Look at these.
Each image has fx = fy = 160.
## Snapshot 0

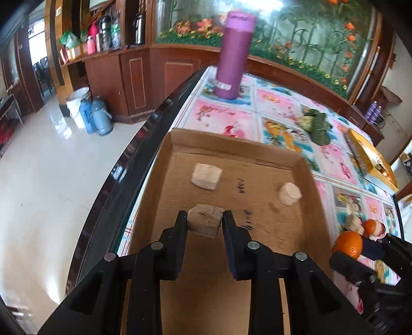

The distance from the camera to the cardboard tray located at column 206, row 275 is 0.134m.
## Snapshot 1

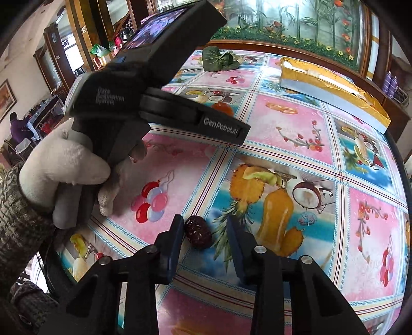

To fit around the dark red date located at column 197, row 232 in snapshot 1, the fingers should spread 0.020m.
